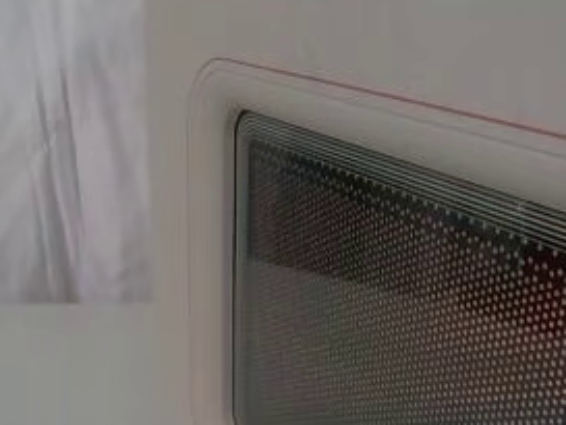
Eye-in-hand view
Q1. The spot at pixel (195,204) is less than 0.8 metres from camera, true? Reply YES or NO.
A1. YES.

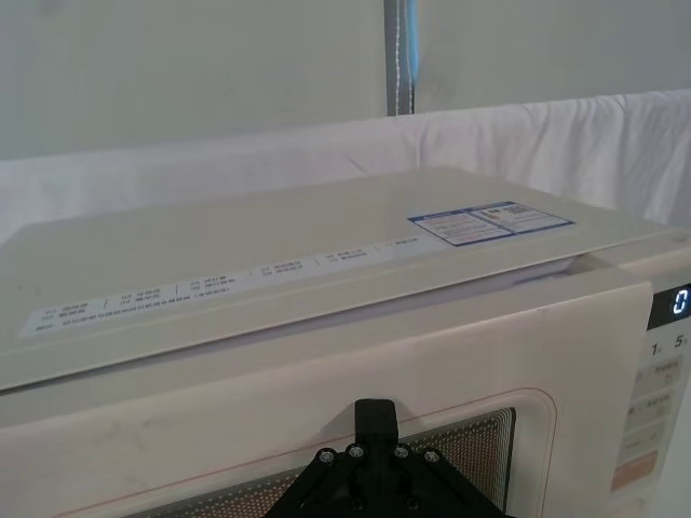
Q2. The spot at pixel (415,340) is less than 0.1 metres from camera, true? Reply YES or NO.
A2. NO.

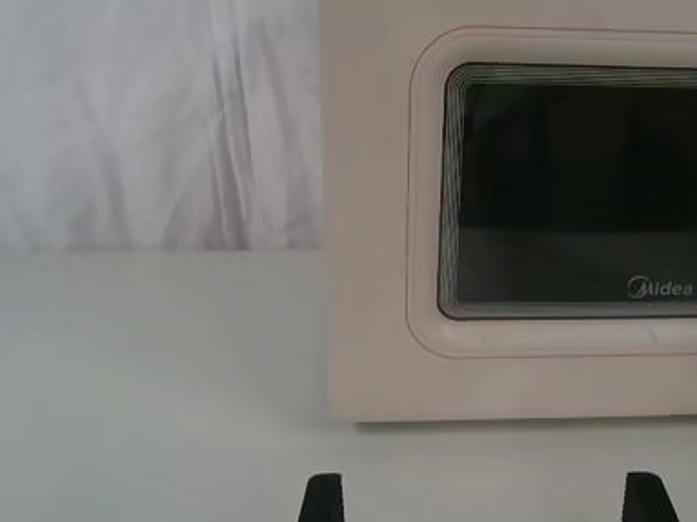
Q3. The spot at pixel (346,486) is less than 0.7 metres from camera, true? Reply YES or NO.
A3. YES.

